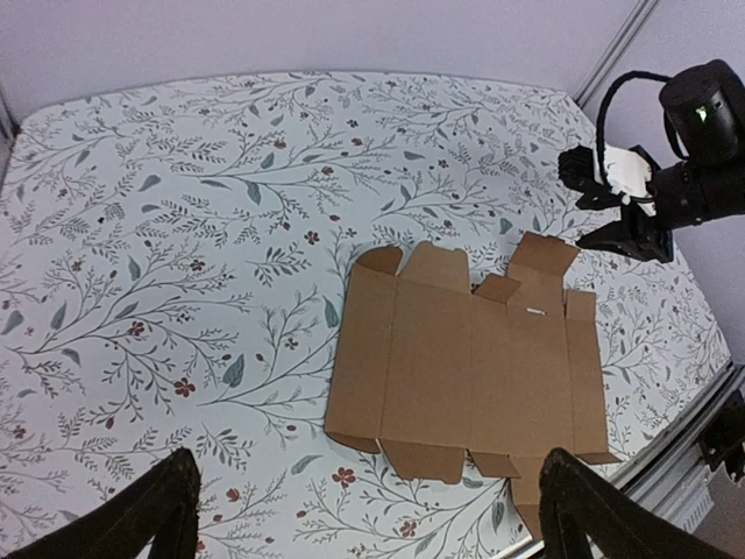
[request] Say whether the arm needs to shift left or right to align with the plain brown paper box near (446, 372).
[reply] right
[request] If the hand keeps moving straight where it points, how far until the fingertips are level with the plain brown paper box near (446, 372)?
[reply] 25.1 cm
